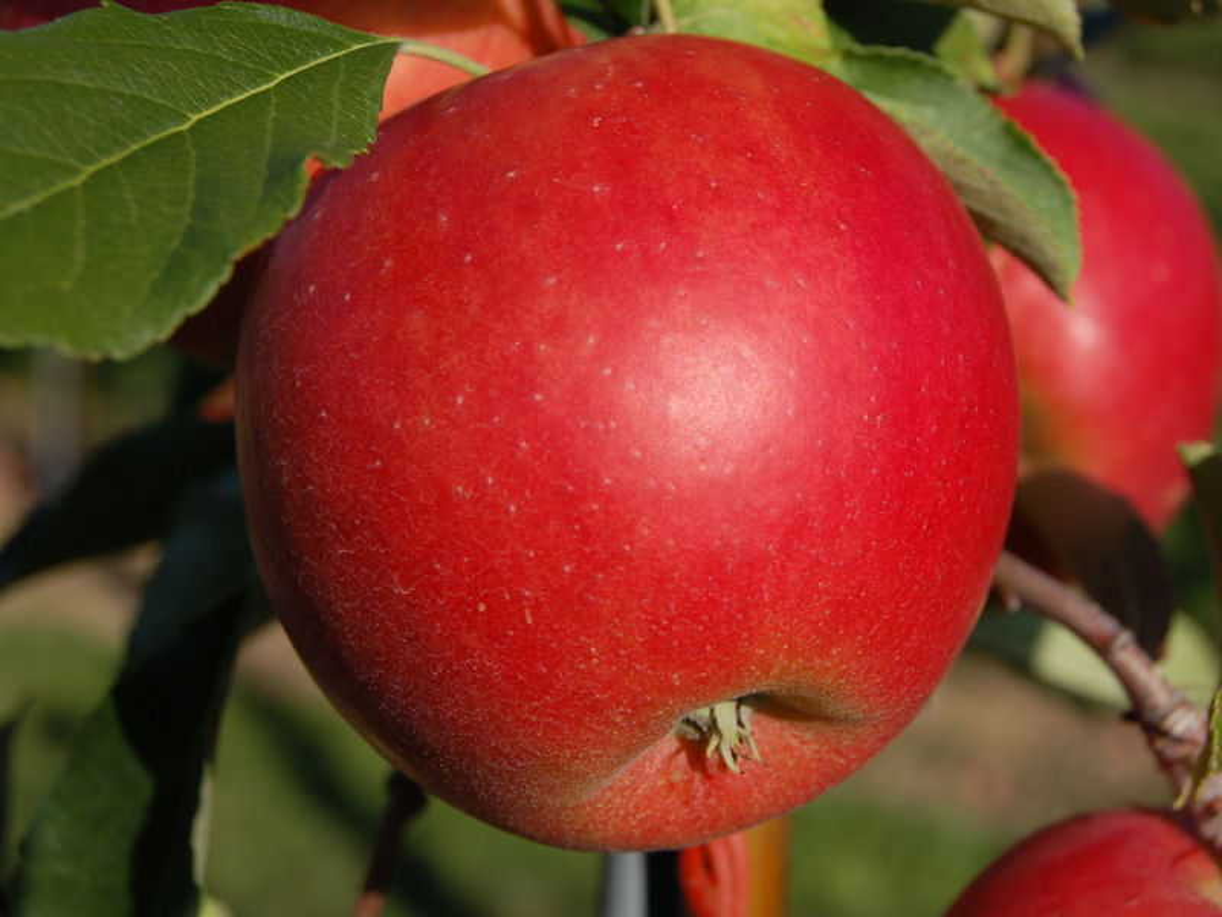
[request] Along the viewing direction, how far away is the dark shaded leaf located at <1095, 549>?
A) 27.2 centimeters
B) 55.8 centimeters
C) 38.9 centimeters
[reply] A
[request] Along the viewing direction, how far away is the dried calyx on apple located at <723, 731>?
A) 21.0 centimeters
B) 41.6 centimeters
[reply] A
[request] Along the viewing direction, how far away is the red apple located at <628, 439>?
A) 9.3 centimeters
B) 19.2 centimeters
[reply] B
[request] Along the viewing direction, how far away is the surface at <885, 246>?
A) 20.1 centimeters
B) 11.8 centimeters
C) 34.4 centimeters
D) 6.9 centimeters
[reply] A
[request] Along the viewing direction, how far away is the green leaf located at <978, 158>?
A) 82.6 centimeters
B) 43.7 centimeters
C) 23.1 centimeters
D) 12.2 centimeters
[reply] C
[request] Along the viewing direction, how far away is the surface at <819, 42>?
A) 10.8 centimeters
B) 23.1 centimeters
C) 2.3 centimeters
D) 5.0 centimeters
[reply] B
